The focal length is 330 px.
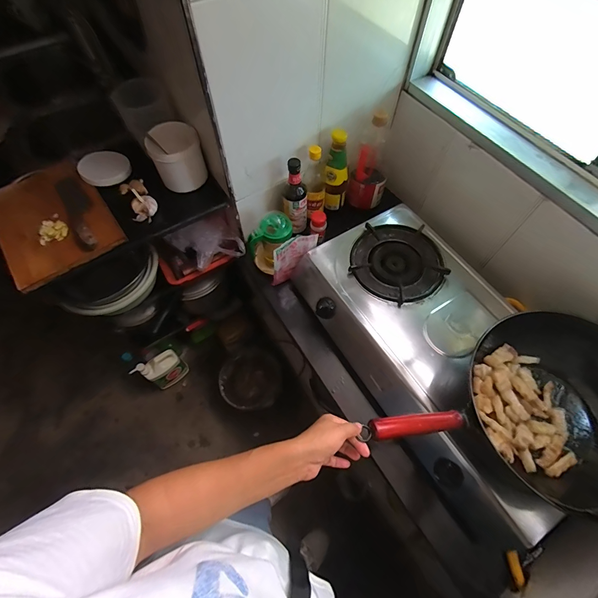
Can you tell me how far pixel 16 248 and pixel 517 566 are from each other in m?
1.178

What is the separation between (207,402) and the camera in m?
1.349

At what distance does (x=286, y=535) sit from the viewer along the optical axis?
111.7 cm

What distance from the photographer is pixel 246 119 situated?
65.8 centimetres

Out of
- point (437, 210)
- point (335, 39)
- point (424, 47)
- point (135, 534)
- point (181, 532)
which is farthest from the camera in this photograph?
point (437, 210)

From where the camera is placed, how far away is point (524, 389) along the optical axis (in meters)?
0.592

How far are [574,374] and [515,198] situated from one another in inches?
14.78

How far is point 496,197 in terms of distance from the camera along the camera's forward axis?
0.749m

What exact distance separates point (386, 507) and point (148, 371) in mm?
952

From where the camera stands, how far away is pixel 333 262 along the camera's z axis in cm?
80.1

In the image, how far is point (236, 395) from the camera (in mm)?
1188

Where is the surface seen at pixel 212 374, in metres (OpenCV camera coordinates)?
(-0.361, 0.315, 1.353)

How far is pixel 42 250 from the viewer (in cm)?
70.7

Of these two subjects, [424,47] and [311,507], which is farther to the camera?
[311,507]

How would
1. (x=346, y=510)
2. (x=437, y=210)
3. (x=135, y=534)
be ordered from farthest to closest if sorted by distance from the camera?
(x=346, y=510) > (x=437, y=210) > (x=135, y=534)

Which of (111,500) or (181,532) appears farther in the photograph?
(181,532)

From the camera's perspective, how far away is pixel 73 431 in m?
1.295

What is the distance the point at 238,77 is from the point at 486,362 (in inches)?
27.77

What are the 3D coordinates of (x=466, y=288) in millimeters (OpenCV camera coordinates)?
(394, -24, 765)

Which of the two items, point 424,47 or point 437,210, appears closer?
point 424,47

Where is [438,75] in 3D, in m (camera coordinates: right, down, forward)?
(0.336, -0.540, 0.786)

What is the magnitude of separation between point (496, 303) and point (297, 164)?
0.569m

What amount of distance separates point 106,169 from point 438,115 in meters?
0.819
